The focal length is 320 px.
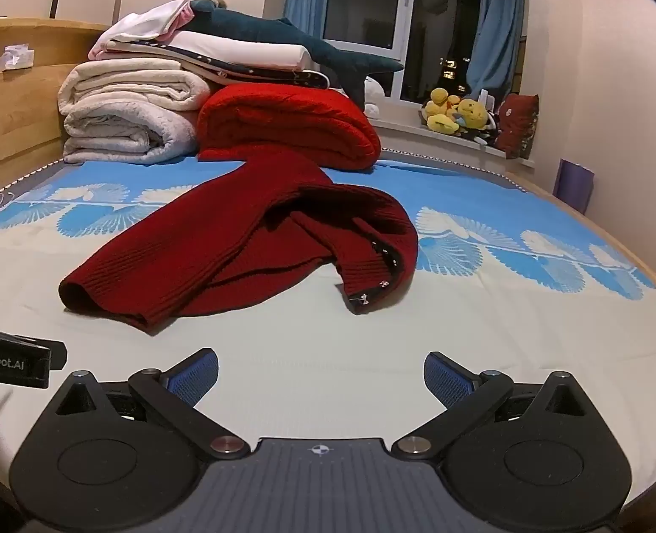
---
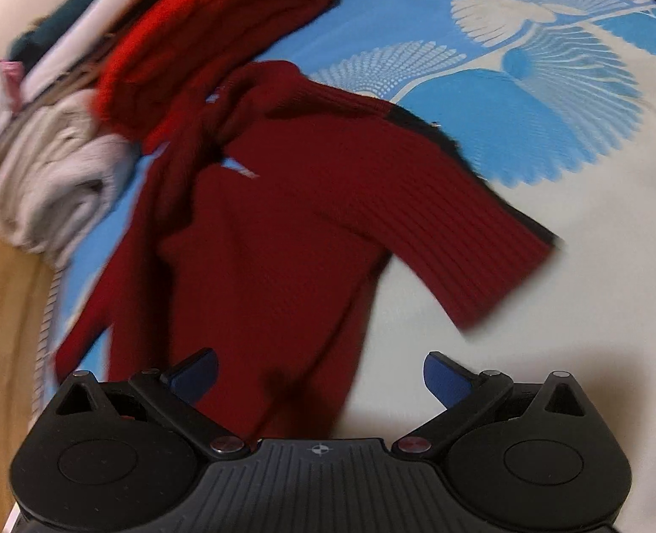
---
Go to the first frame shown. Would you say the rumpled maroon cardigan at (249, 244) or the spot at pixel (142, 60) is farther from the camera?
the spot at pixel (142, 60)
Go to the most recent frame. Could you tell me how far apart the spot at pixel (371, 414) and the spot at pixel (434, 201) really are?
131mm
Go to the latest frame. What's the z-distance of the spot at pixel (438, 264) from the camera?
170mm
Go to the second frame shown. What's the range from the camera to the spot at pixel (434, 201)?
184mm
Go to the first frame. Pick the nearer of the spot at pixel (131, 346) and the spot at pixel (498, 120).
the spot at pixel (131, 346)
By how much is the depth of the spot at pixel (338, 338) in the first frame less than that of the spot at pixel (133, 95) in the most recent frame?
194mm
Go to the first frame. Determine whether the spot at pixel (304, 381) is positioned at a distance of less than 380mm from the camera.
yes
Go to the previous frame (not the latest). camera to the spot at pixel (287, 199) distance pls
547mm
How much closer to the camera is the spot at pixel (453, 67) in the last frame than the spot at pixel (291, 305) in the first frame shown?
112mm
